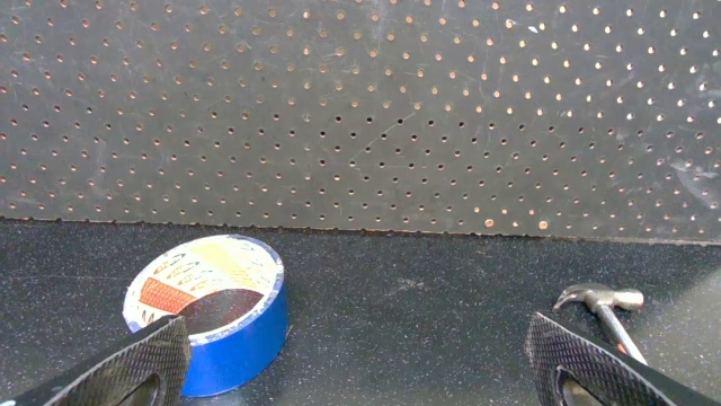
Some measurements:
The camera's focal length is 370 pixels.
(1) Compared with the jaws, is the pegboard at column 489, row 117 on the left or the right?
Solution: right
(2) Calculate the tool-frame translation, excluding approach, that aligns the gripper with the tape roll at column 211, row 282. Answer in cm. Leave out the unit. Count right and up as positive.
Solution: (-11.1, -10.3)
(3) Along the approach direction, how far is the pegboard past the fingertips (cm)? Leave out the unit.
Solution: 23.0
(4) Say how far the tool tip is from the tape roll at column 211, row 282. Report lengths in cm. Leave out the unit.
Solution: 20.4
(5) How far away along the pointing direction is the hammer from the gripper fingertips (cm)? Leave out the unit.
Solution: 13.9
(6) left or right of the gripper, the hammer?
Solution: right
